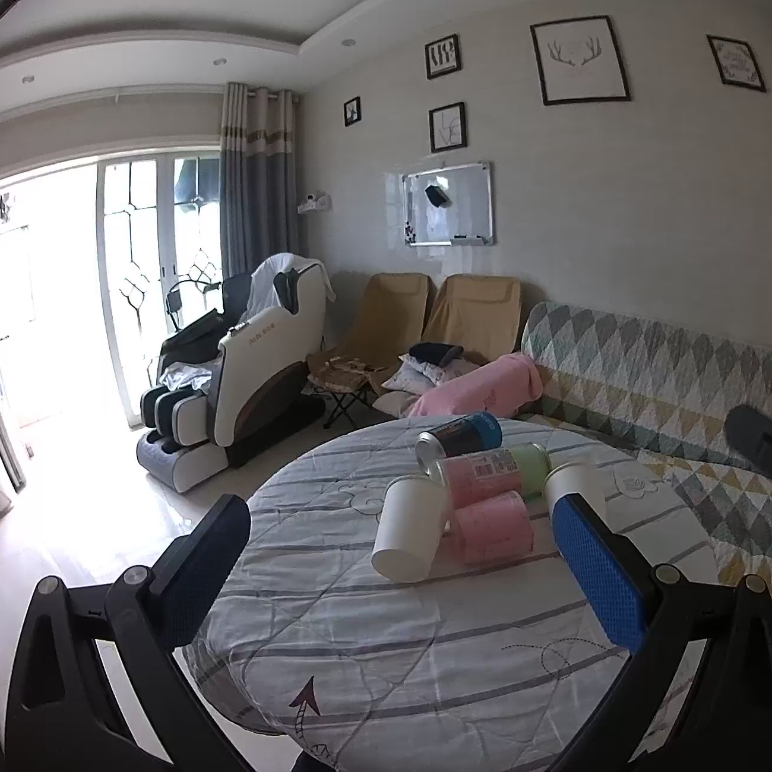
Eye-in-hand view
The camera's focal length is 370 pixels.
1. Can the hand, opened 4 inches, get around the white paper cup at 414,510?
yes
